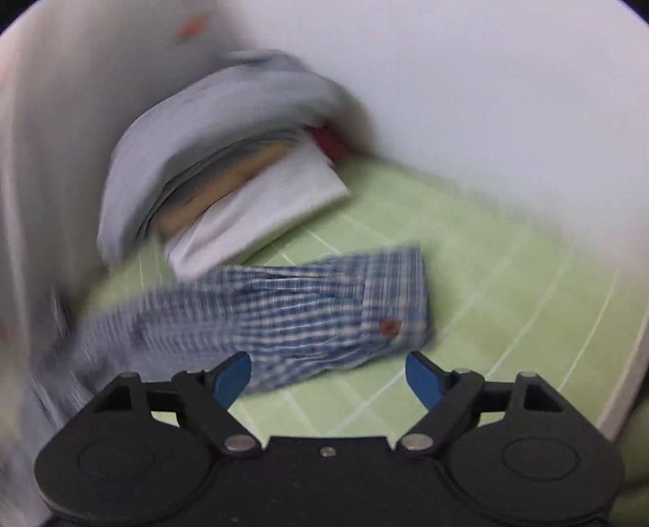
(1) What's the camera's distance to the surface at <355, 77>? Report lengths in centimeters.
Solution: 30.8 cm
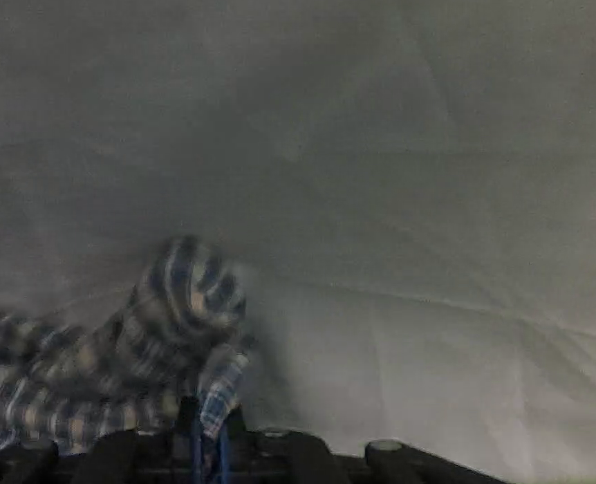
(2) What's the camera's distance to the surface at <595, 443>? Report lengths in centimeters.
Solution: 17.6 cm
